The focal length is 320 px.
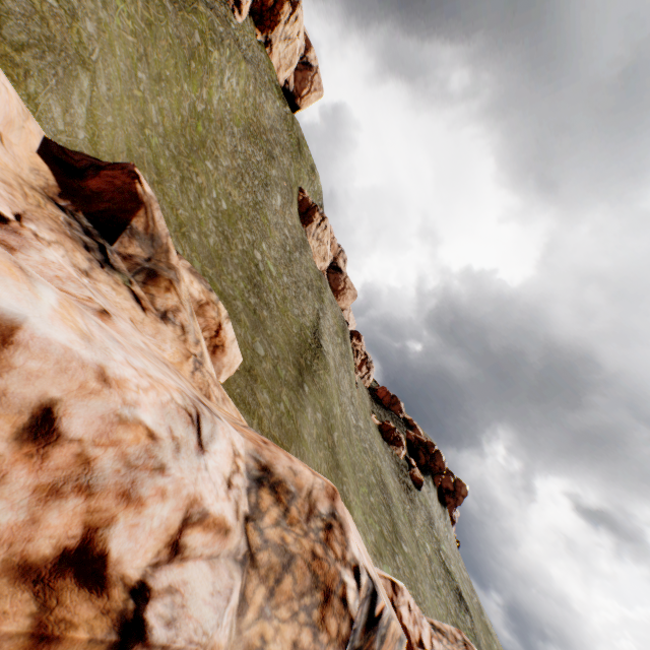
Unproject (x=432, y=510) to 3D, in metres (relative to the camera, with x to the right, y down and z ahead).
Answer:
(18.22, 31.51, 55.25)

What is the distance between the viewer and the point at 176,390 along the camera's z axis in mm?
4742

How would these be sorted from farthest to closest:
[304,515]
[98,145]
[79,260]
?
[98,145]
[79,260]
[304,515]

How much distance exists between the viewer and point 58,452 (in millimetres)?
2750

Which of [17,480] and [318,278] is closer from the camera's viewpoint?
[17,480]

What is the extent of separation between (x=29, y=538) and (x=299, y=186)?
233ft

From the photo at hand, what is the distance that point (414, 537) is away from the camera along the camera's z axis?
137 ft

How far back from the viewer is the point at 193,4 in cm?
2838

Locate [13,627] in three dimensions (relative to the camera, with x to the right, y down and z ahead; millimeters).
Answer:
(-2310, 2243, 2412)

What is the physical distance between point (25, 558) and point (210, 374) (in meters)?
8.61

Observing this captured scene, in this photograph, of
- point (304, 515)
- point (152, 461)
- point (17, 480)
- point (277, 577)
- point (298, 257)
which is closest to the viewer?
point (17, 480)

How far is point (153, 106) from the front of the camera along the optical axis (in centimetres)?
2108

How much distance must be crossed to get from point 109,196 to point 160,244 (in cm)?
223

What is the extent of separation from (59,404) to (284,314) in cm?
3062

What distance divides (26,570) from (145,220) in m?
11.7

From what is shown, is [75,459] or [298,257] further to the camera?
[298,257]

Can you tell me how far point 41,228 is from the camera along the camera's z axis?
773 centimetres

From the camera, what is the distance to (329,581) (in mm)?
5750

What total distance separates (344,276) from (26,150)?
60649mm

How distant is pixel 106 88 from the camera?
15.1m

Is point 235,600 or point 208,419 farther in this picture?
point 208,419

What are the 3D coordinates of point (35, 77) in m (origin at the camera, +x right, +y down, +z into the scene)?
(-10.24, -8.73, 11.48)

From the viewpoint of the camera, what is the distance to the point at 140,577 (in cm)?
344
